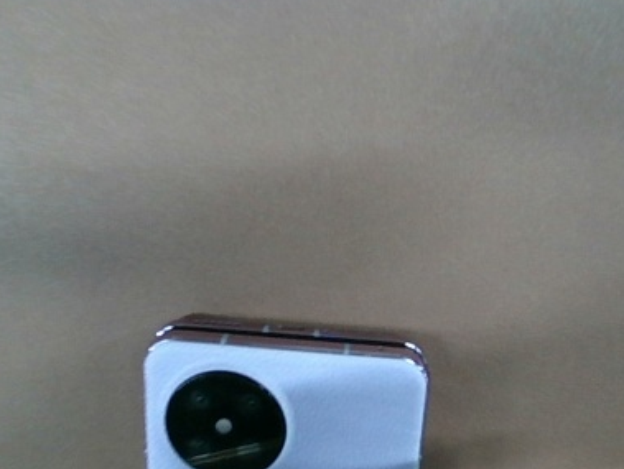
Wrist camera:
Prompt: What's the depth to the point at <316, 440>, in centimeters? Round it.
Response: Looks like 16 centimeters.

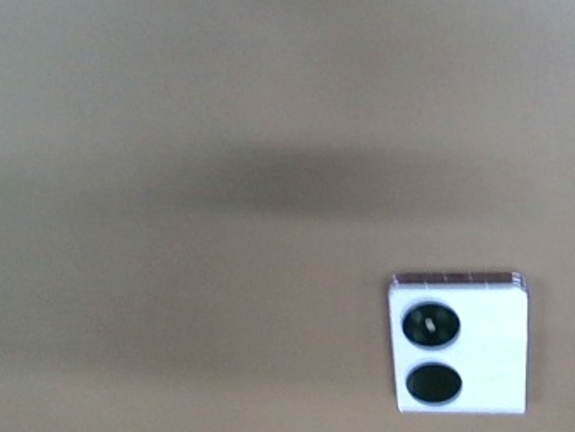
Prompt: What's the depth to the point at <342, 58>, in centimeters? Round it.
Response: Looks like 32 centimeters.

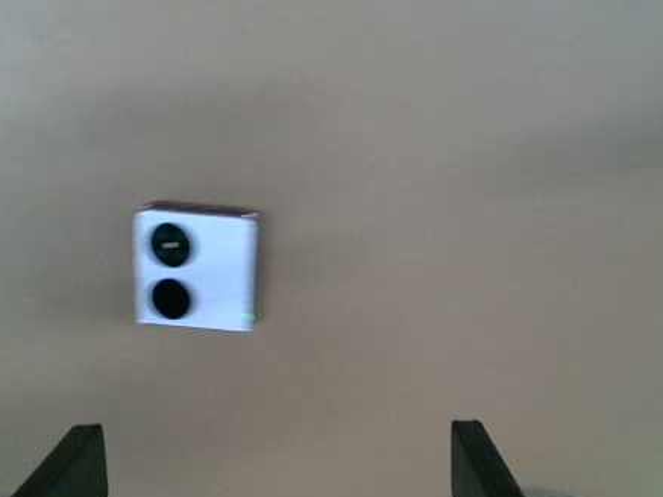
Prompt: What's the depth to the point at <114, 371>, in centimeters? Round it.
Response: Looks like 43 centimeters.

